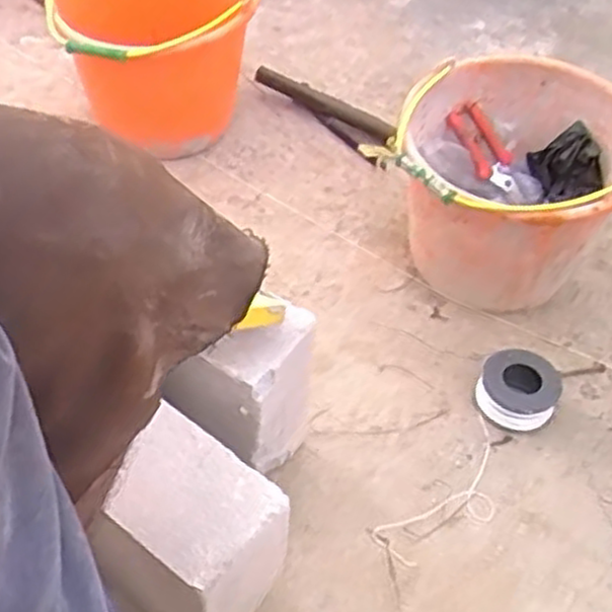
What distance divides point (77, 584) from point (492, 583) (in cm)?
55.7

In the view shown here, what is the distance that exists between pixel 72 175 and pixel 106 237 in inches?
1.12

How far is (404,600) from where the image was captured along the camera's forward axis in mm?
766

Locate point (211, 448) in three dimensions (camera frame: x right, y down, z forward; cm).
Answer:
(-7.5, 11.3, 62.6)

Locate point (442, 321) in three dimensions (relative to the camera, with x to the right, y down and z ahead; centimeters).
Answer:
(17.2, 2.0, 100.8)

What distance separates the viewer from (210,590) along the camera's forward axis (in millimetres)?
557

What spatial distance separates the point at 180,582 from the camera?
557 mm

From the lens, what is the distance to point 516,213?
2.705 feet

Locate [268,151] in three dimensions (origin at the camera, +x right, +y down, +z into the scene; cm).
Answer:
(-5.7, -23.3, 119.3)

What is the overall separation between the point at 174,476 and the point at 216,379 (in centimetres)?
11.3

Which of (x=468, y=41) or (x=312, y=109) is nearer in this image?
(x=312, y=109)

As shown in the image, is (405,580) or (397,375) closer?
(405,580)

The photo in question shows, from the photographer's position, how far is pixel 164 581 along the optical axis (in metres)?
0.574

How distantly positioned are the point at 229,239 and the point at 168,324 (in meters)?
0.050

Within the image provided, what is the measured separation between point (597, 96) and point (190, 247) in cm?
76.9

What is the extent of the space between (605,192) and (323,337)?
1.192 feet

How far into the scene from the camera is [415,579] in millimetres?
780

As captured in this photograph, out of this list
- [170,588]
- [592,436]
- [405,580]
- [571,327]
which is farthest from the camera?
[571,327]

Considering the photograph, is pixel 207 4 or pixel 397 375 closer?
pixel 397 375

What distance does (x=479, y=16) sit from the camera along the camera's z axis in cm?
143.1

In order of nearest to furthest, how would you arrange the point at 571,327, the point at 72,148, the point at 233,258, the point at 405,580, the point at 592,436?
the point at 72,148 < the point at 233,258 < the point at 405,580 < the point at 592,436 < the point at 571,327

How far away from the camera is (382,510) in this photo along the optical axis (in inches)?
32.51

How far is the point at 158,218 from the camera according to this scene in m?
0.342
